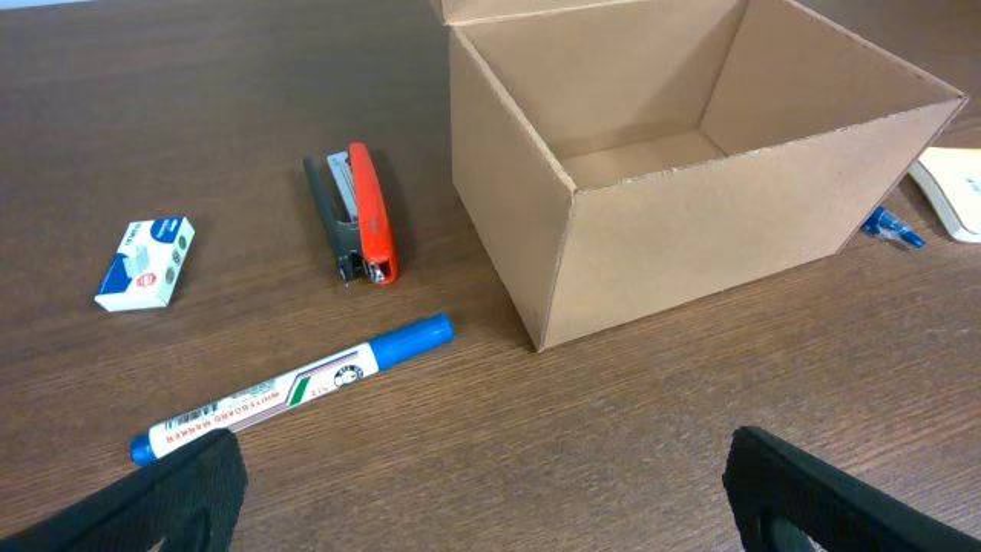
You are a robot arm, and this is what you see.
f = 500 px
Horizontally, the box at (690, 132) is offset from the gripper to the right.
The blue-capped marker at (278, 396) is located fifteen centimetres from the end effector's fingertips.
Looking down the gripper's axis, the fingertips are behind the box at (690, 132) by thirty centimetres.
